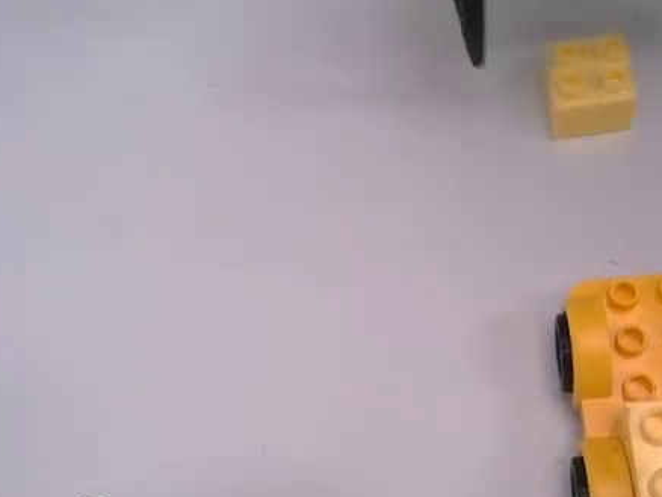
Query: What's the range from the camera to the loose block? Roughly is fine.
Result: 235 mm
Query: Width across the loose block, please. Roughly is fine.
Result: 33 mm
